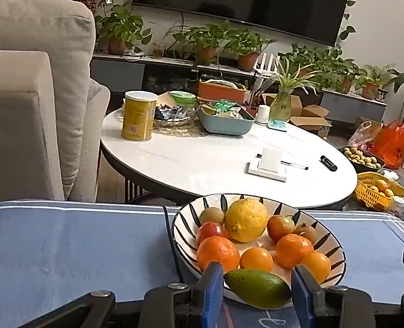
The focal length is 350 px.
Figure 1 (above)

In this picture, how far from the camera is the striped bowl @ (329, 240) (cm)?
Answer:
around 36.5 cm
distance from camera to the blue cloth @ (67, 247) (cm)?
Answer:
around 32.8 cm
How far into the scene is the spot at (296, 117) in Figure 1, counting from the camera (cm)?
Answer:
around 231.1 cm
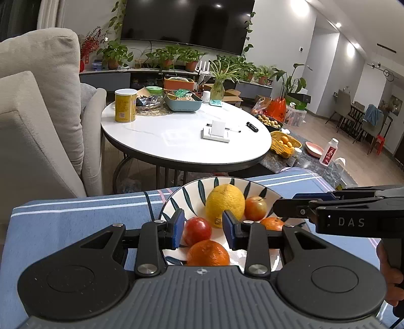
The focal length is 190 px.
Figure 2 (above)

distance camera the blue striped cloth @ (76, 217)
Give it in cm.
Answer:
around 18.6 cm
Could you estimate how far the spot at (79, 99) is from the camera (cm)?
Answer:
around 32.8 cm
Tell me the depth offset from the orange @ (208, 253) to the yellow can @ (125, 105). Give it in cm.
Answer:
around 48.2 cm
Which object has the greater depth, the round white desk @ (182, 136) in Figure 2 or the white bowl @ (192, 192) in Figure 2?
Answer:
the round white desk
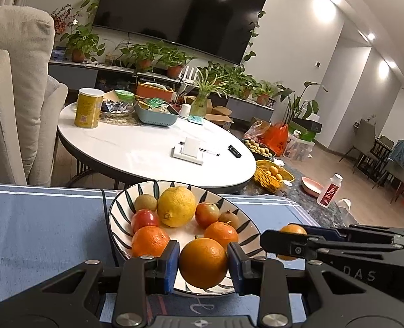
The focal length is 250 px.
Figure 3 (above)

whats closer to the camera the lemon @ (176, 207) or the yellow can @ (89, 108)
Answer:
the lemon
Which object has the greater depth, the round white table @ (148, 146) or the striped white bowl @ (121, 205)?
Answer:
the round white table
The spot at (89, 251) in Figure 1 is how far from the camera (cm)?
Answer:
around 33.0 cm
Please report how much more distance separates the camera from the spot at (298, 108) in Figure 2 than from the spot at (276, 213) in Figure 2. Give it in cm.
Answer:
around 225.2 cm
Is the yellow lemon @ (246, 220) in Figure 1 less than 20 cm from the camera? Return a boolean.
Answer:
false
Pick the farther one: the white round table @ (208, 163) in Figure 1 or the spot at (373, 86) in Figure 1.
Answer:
the spot at (373, 86) in Figure 1
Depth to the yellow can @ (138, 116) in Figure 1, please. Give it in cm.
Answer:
around 89.9 cm
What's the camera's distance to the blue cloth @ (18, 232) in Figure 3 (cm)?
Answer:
around 20.1 cm
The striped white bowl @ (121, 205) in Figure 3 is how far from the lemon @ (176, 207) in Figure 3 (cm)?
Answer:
around 6.3 cm
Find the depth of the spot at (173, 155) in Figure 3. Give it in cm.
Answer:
around 76.3 cm
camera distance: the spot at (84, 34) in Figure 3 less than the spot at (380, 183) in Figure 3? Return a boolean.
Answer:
true
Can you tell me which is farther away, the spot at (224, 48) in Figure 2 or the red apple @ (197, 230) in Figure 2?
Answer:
the spot at (224, 48) in Figure 2
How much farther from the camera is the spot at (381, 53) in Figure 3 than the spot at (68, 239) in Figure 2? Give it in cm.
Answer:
343.3 cm
